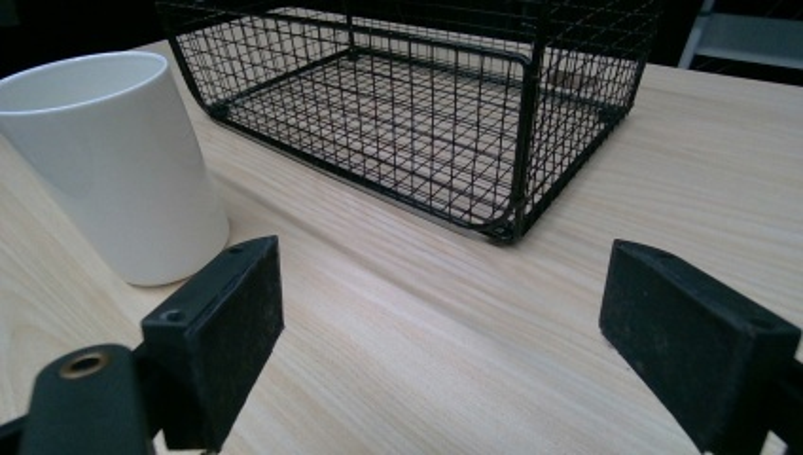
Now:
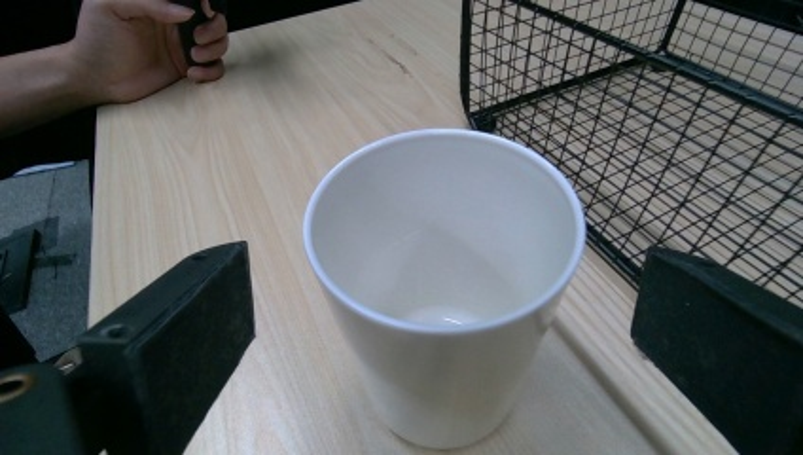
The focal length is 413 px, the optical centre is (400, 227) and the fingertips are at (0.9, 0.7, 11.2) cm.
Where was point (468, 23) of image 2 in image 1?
[174, 34]
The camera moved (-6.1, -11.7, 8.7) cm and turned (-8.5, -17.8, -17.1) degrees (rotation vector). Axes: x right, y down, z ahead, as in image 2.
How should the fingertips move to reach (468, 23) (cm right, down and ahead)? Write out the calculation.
Same point in image 1: (174, 34)
Lens distortion: small
Without the rotation = (174, 34) rotated by (8.5, 17.8, 17.1) degrees = (379, -64)
Parallax in x = 379 − 468 = -89 px
Pixels from centre = 379 − 400 = -21 px
Depth = (focal length × move right − pixels from centre × move ahead) ÷ parallax = (413 × (-6.1) − (-21) × 8.7) ÷ (-89) = (-2519.3 − (-182.7)) ÷ (-89) = -2336.6 ÷ (-89) = 26.3 cm
Right of the camera = (x − centre x) × depth ÷ focal length = (468 − 400) × 26.3 ÷ 413 = 4.3 cm
Down from the camera = (y − centre y) × depth ÷ focal length = (23 − 227) × 26.3 ÷ 413 = -13.0 cm
From the fingertips = (right, down, depth) − fingertips = (4.3, -13.0, 26.3) − (0.9, 0.7, 11.2) = (3.4, -13.7, 15.1) cm
Between the fingers? no
